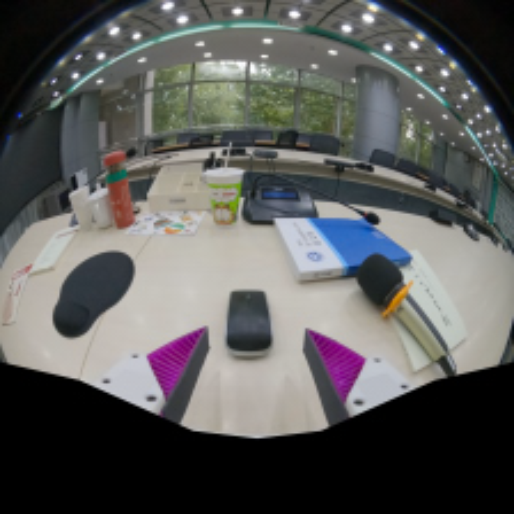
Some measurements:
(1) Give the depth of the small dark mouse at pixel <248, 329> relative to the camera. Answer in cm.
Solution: 22.9
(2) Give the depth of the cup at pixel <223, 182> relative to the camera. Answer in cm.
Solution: 41.1
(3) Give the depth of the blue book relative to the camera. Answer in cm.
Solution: 38.1
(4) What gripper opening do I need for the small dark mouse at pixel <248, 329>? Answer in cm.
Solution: 5.1
